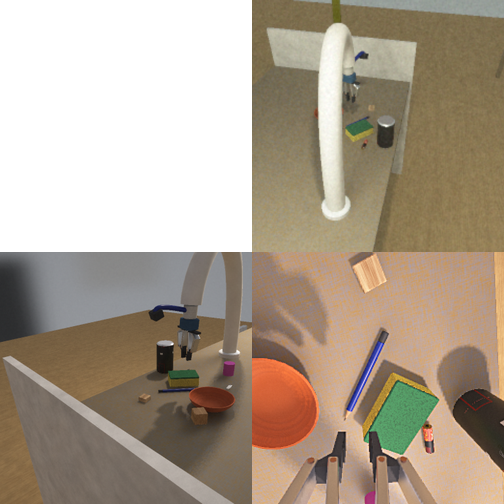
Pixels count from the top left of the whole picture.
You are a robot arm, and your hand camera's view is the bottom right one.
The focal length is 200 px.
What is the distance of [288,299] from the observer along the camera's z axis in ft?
0.760

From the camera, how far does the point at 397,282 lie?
244 millimetres

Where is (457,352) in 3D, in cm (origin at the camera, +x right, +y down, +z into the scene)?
(10.9, -3.4, 28.6)

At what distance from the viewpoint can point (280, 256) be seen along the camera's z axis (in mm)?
216

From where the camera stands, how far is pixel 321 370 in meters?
0.266

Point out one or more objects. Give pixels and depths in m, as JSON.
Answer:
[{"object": "pen", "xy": [366, 373], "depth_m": 0.267}, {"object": "bowl", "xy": [265, 404], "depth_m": 0.266}, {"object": "battery", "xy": [429, 438], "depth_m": 0.313}, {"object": "sponge", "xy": [399, 413], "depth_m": 0.263}, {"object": "block", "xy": [369, 273], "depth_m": 0.223}]

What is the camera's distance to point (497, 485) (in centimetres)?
39.2

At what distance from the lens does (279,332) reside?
24.2 cm

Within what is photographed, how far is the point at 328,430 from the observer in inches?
11.79

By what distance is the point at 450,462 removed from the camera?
35.5 centimetres
